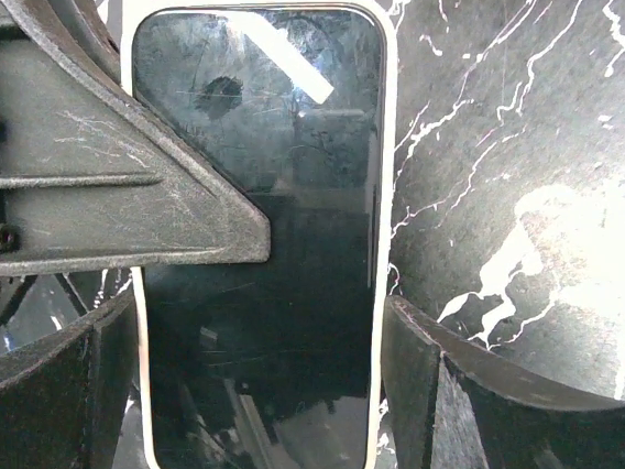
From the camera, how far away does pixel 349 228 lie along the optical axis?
0.134m

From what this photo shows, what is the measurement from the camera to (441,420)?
0.298ft

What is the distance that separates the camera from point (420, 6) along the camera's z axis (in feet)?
0.721

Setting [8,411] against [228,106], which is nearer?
[8,411]

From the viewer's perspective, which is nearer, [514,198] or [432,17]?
[514,198]

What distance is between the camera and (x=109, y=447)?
0.372 feet

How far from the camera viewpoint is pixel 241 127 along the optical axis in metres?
0.130

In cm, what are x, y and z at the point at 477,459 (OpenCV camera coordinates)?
(2.6, 3.6, 7.6)

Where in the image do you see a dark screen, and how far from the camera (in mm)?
(291,146), 130 mm

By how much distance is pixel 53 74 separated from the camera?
12.0cm

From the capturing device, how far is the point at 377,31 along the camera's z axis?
0.413ft

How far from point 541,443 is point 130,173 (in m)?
0.110

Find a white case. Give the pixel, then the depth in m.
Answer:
[388, 202], 0.133 m

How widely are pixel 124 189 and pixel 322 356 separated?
0.073 m

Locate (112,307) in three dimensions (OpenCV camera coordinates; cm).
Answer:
(-5.5, 2.0, 12.6)

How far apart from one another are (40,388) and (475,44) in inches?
7.98

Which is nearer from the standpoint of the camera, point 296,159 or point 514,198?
point 296,159

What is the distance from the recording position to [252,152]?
5.15 inches

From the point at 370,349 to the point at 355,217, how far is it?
0.128ft
